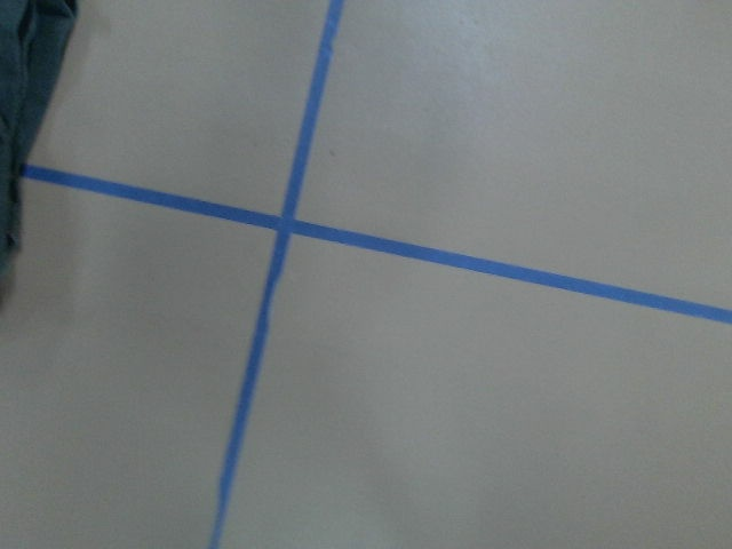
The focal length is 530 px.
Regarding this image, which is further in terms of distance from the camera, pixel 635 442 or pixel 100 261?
pixel 635 442

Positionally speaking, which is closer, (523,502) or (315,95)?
(315,95)

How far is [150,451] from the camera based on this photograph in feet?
1.215

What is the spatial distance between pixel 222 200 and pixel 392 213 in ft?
0.384

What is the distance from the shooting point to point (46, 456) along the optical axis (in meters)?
0.368

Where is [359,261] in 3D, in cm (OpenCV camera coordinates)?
(-0.5, -0.8, 36.8)

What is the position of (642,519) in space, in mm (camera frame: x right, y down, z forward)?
(203, 182, 389)

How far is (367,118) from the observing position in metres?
0.361

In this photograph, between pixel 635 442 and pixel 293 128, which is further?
pixel 635 442

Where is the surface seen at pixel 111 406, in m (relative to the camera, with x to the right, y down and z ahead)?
(-0.178, 0.093, 0.367)

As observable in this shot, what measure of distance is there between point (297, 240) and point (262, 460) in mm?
158

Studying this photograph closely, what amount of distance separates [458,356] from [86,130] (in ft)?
0.975

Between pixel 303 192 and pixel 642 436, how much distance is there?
30.0 centimetres

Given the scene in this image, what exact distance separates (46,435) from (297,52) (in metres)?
0.316

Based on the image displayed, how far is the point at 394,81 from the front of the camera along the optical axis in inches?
14.19

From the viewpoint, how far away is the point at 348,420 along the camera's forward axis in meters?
0.375

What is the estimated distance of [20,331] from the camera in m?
0.361

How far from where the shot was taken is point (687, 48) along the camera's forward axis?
1.203 ft

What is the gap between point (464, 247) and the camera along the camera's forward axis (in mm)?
370

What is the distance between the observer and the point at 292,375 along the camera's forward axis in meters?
0.371

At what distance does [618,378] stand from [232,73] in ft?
1.128
